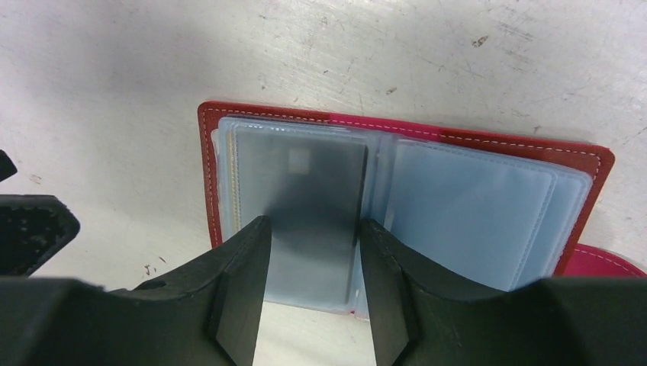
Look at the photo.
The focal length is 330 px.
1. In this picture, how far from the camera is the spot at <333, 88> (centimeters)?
13.2 cm
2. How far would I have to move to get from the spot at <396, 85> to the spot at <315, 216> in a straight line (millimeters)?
64 mm
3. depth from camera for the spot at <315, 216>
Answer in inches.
5.7 in
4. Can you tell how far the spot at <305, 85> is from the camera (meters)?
0.134 m
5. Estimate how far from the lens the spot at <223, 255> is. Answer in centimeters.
9.4 cm
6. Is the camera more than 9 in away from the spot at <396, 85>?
no
